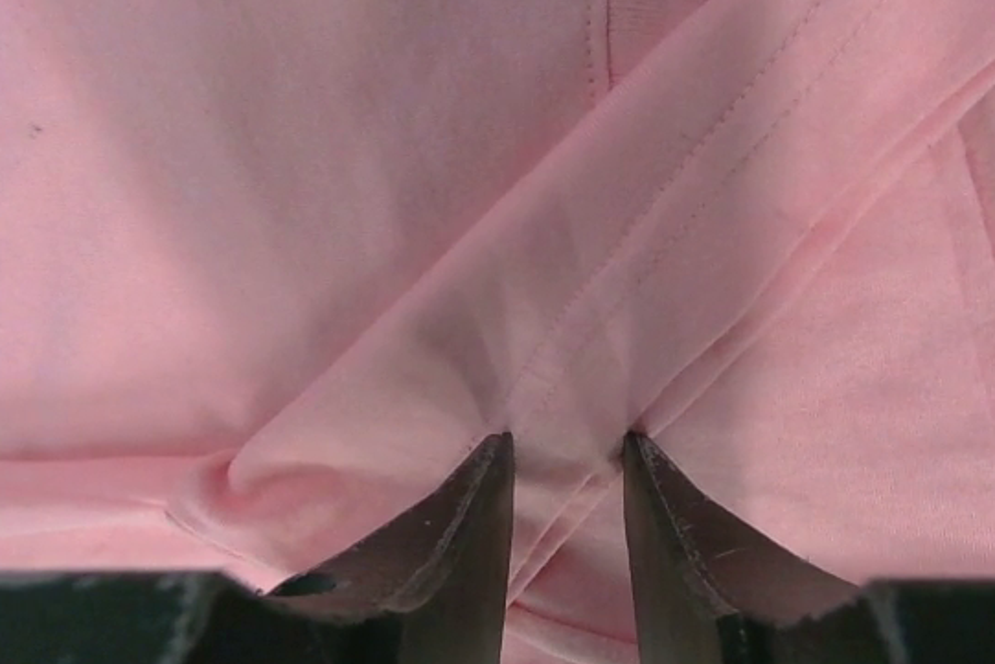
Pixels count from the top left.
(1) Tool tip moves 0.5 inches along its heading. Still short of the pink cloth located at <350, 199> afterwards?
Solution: yes
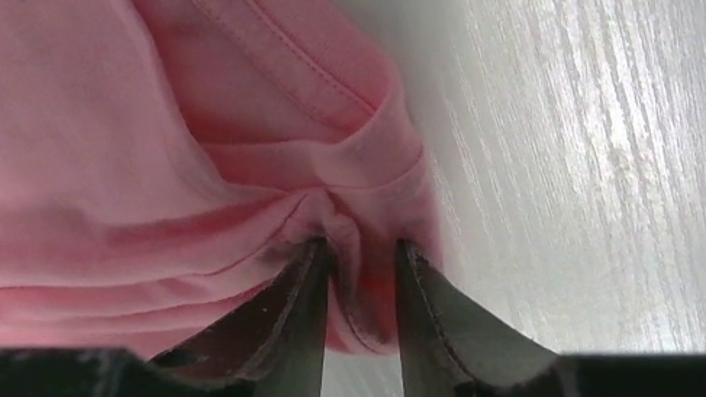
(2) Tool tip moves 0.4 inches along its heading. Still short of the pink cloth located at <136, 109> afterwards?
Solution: yes
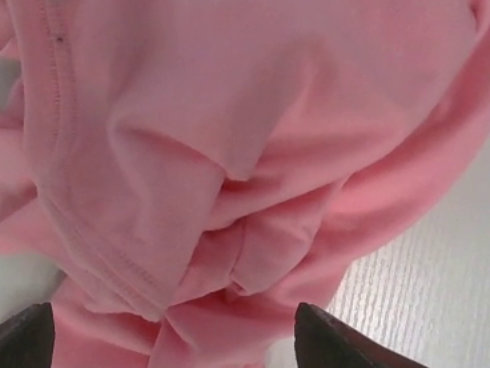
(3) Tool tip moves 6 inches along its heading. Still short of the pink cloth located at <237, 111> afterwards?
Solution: no
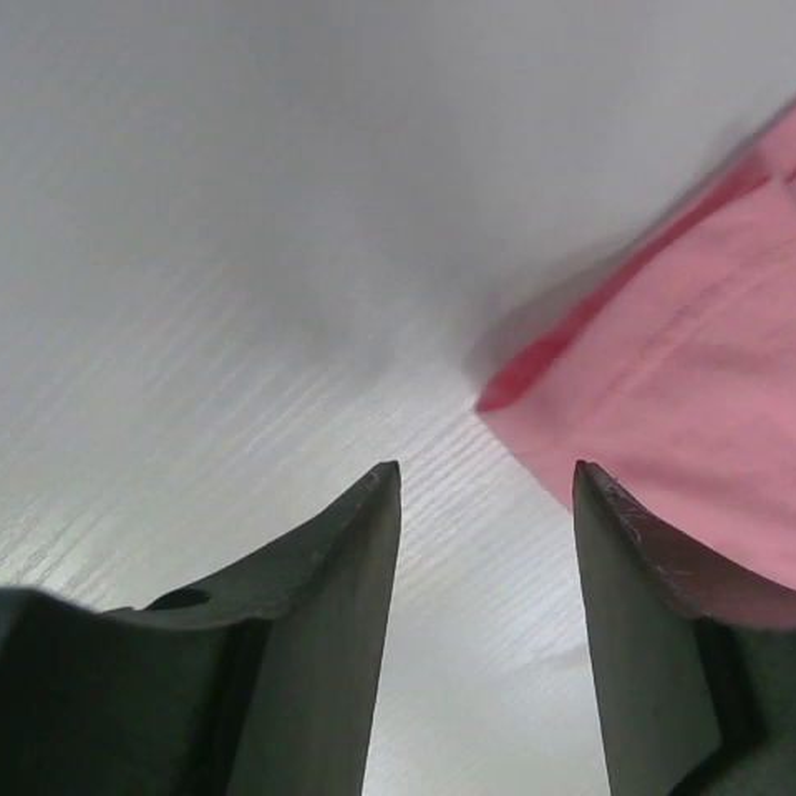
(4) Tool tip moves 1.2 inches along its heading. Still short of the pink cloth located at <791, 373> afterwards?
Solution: yes
